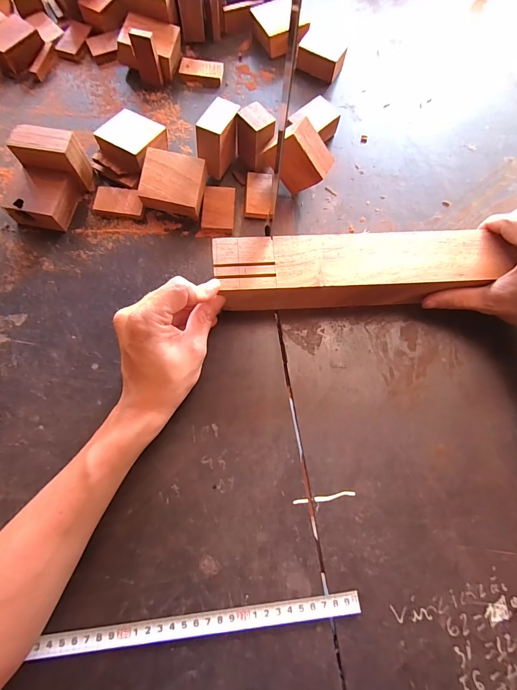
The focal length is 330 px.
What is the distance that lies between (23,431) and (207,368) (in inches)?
7.17

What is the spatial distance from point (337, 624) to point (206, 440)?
19.2 cm

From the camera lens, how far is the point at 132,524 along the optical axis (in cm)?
30.0

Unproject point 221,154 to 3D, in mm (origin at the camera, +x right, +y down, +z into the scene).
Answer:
(-40, -207, 362)

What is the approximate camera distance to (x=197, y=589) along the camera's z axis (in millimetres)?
288

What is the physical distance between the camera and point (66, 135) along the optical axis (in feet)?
1.129

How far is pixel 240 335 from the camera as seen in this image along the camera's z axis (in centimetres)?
34.9

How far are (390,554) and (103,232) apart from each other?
1.441 feet

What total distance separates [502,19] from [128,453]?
754 millimetres

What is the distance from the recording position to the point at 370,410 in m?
0.334

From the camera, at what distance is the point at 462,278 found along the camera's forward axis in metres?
0.316

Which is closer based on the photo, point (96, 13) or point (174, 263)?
point (174, 263)

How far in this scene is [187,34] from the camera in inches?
17.56

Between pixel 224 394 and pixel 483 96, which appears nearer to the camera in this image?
pixel 224 394

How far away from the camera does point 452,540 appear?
1.001 ft

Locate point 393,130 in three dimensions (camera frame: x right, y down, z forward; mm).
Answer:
(174, -275, 427)

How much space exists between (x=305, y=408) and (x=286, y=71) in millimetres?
444

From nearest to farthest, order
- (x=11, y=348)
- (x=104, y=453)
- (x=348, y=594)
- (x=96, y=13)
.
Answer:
1. (x=104, y=453)
2. (x=348, y=594)
3. (x=11, y=348)
4. (x=96, y=13)

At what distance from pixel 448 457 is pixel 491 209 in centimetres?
29.5

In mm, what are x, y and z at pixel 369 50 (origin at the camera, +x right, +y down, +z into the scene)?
(152, -404, 457)

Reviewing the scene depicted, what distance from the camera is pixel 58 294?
1.164 feet

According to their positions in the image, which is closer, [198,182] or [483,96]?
[198,182]

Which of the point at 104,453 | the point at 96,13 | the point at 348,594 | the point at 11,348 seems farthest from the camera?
the point at 96,13
